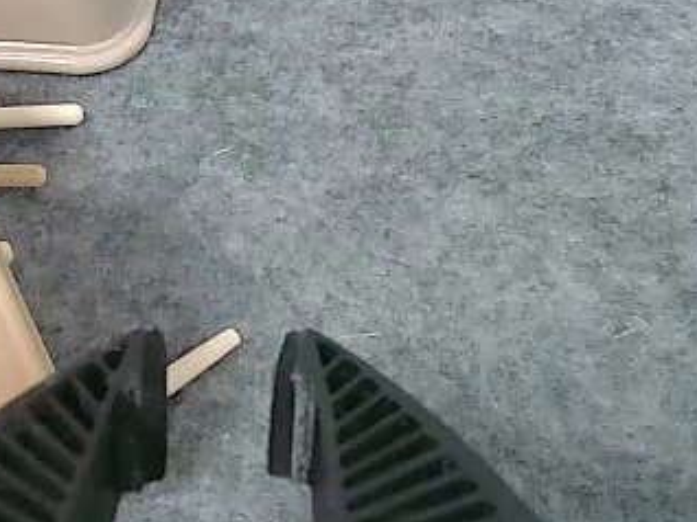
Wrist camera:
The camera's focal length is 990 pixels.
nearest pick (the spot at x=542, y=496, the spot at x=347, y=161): The spot at x=542, y=496
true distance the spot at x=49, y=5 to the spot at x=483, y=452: 15.1 cm
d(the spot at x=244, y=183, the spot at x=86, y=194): 3.9 cm
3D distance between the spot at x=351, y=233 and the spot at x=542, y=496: 7.1 cm
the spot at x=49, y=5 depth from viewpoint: 24.4 cm
